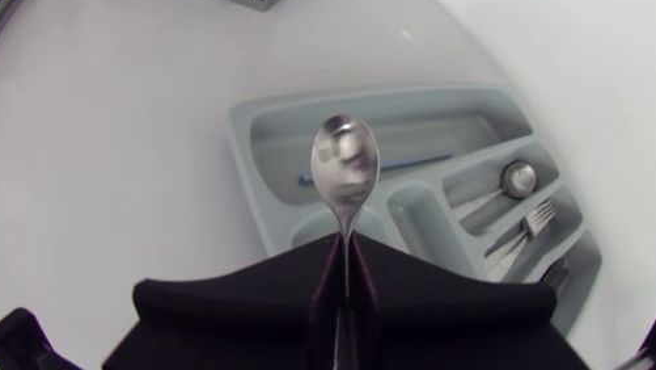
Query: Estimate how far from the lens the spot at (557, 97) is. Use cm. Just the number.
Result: 44.9
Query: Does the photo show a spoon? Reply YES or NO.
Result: YES
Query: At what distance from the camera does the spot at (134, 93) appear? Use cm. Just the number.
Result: 19.9
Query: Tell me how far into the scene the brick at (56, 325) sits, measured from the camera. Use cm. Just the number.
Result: No brick visible
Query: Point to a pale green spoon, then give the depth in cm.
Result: No pale green spoon in view
